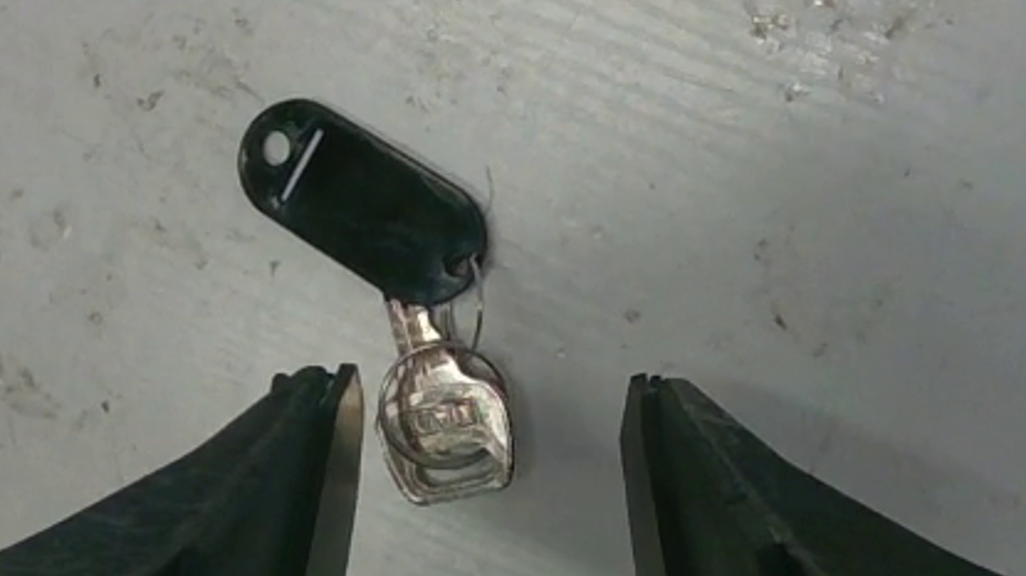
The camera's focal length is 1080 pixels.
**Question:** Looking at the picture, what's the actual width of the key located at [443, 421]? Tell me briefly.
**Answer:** Around 2.3 centimeters across.

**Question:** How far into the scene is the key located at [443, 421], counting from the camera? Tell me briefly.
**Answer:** Maybe 18.8 centimeters.

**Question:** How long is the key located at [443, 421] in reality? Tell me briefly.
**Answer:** Maybe 3.4 centimeters.

